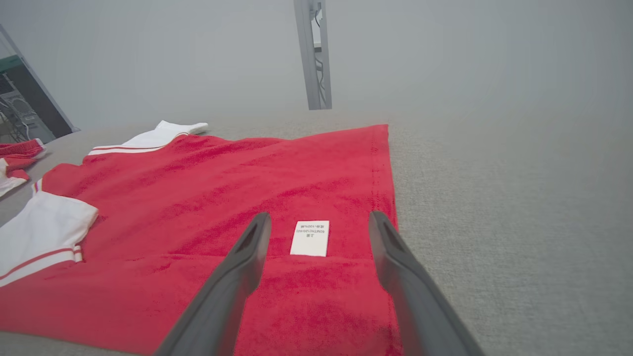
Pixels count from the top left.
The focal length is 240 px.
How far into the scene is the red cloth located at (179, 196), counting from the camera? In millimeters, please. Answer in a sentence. Seen from the camera, the red cloth located at (179, 196) lies at a depth of 242 mm.
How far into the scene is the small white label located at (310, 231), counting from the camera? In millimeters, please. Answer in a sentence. Seen from the camera, the small white label located at (310, 231) lies at a depth of 185 mm.
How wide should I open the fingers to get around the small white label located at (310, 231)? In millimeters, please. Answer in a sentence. The real-world width of the small white label located at (310, 231) is close to 26 mm.
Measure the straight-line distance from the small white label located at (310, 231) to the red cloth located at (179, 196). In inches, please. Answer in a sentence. Measured point to point, the small white label located at (310, 231) and the red cloth located at (179, 196) are 5.8 in apart.
